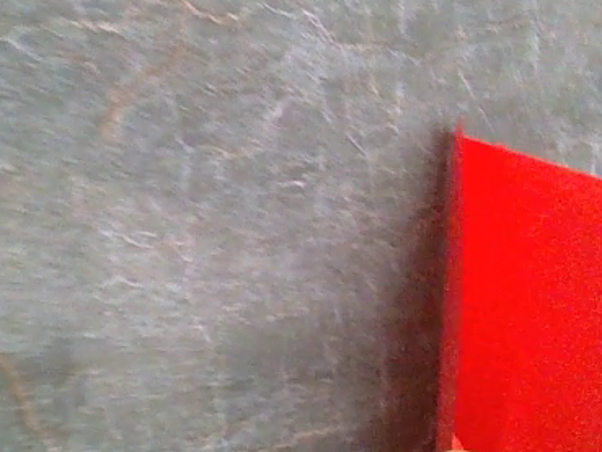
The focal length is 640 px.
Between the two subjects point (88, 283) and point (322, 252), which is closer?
point (88, 283)

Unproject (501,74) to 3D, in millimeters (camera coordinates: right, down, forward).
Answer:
(72, -55, 237)

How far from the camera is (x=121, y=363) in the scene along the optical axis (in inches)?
5.31

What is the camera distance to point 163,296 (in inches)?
5.62

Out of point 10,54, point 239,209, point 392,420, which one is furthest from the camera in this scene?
point 392,420

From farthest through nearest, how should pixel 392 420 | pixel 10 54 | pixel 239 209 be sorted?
pixel 392 420
pixel 239 209
pixel 10 54

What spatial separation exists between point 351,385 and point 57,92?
0.356 ft

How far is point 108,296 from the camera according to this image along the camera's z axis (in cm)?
13.4

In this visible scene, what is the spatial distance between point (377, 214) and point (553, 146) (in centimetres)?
10.7

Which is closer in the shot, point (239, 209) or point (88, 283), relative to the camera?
point (88, 283)

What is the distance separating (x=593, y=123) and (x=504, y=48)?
0.069 metres

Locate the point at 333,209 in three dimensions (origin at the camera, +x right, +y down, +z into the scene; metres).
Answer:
(0.009, -0.004, 0.178)

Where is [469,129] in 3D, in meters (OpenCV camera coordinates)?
(0.057, -0.032, 0.222)

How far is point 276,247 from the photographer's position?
0.164m

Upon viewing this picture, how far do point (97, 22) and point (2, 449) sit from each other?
0.292 ft

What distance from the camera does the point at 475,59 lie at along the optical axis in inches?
8.91

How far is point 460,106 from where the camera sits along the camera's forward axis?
0.219 meters

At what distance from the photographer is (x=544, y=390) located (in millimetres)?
227

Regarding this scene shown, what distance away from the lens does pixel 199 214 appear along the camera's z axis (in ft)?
0.492

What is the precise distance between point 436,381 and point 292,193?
81 millimetres

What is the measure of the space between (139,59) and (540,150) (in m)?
0.168

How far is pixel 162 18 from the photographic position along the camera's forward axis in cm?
14.6

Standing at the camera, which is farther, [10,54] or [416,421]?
[416,421]
